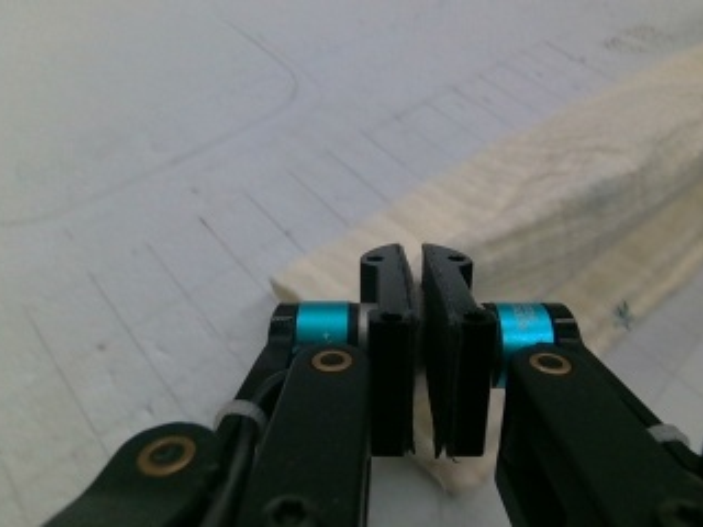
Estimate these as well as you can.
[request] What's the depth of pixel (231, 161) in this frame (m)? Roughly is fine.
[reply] It's about 0.19 m away.
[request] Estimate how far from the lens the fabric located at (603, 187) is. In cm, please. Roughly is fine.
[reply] Depth: 15 cm.
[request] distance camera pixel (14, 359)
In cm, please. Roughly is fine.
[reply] It's roughly 13 cm from the lens.
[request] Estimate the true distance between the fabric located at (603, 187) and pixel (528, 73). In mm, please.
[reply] Looks like 122 mm.
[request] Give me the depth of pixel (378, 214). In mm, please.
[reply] It's about 177 mm away.
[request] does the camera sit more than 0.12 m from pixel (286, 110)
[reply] yep
